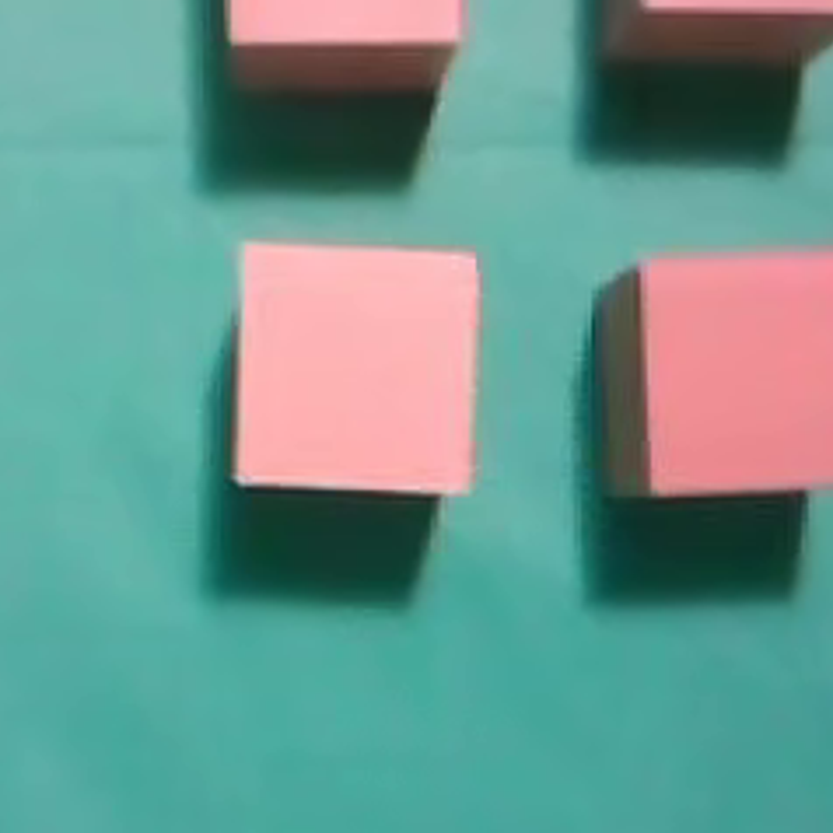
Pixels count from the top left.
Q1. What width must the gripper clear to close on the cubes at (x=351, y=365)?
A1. 30 mm

